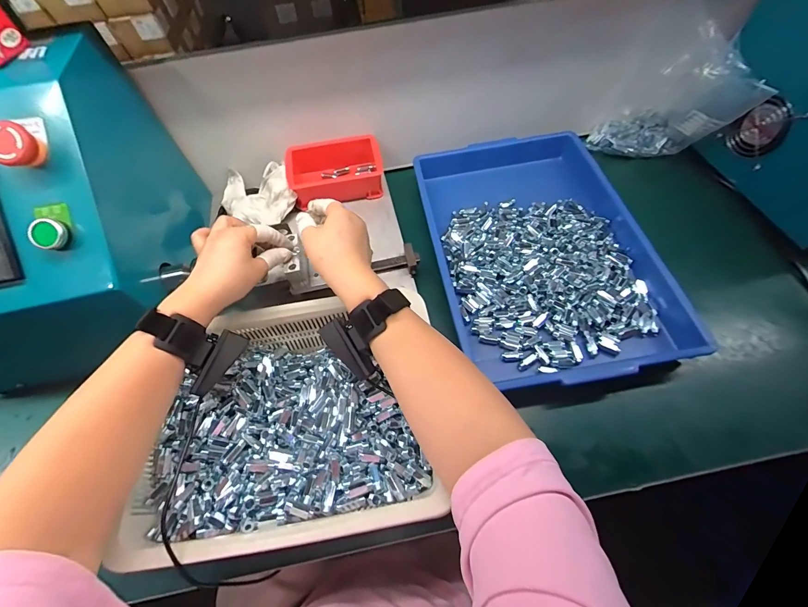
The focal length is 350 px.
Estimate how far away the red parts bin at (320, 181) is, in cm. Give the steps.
Edges: (287, 180), (383, 164)
Real size ≈ 16.1 cm
Size in the image = sqrt((383 - 287)^2 + (180 - 164)^2) = 97 px
Distance from the camera = focal length * real size / size in the image = 350 * 16.1 / 97 = 58.1 cm
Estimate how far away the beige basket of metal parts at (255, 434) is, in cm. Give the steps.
Edges: (103, 561), (449, 508)
Real size ≈ 39.3 cm
Size in the image = sqrt((449 - 103)^2 + (561 - 508)^2) = 350 px
Distance from the camera = focal length * real size / size in the image = 350 * 39.3 / 350 = 39.3 cm
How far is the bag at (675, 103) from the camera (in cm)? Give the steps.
Edges: (590, 150), (737, 37)
Real size ≈ 29.1 cm
Size in the image = sqrt((737 - 590)^2 + (150 - 37)^2) = 185 px
Distance from the camera = focal length * real size / size in the image = 350 * 29.1 / 185 = 55.1 cm
